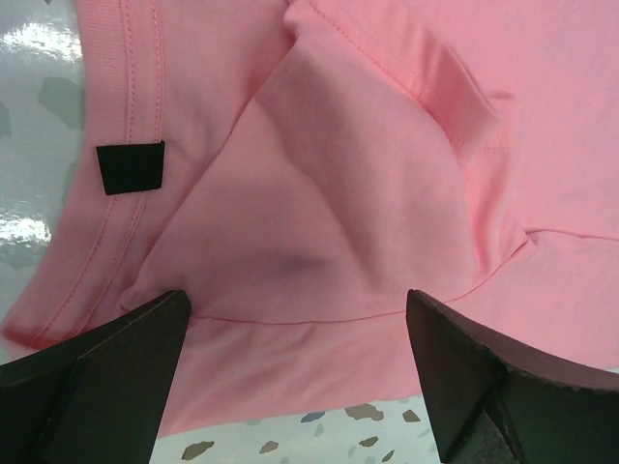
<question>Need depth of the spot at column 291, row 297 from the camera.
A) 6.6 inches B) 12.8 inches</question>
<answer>A)</answer>
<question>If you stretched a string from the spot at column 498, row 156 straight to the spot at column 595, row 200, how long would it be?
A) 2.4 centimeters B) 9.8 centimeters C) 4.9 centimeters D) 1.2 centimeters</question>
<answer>B)</answer>
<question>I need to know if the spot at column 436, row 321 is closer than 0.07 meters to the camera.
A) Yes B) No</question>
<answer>B)</answer>
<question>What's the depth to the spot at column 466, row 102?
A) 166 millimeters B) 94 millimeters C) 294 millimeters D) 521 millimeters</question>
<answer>A)</answer>
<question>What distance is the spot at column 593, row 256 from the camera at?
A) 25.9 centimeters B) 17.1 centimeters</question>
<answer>A)</answer>
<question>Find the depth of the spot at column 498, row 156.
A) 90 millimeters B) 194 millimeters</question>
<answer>B)</answer>
